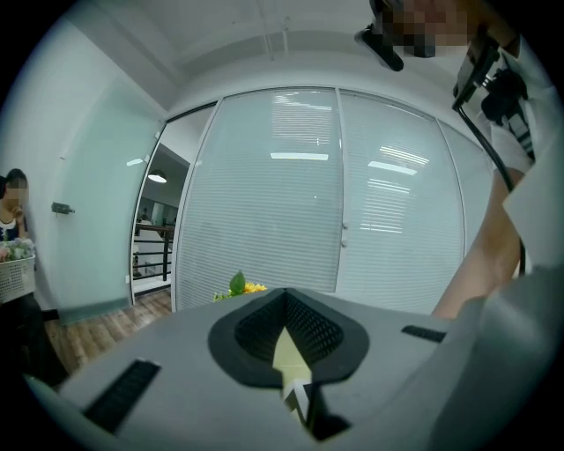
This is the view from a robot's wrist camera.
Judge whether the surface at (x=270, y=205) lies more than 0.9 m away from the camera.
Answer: No.
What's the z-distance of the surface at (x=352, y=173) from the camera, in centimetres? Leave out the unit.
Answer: 65.1
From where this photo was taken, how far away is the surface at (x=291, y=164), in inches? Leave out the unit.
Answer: 28.0
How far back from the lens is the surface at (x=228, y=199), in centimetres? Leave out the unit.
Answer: 74.7
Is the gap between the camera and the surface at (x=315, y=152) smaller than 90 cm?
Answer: Yes.
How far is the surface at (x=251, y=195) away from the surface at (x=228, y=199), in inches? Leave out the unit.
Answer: 5.8
